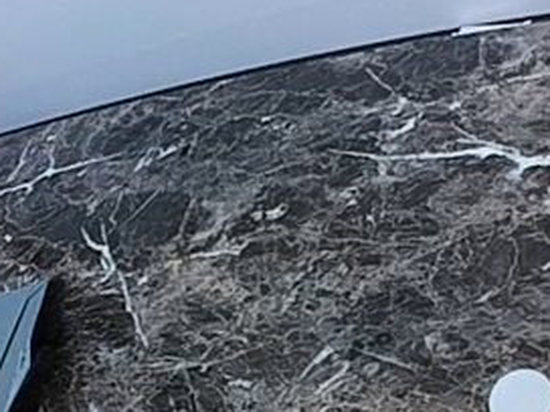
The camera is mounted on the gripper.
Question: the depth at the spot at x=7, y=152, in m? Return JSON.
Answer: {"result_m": 0.770}

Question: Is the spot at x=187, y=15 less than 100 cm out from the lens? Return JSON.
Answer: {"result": true}

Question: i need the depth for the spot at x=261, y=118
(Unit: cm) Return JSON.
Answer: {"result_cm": 56.1}

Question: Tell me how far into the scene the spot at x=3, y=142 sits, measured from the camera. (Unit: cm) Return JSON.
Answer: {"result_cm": 79.4}

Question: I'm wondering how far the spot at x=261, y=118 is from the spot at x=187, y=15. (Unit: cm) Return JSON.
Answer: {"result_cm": 14.0}

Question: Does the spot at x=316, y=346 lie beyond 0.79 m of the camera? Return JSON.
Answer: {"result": false}

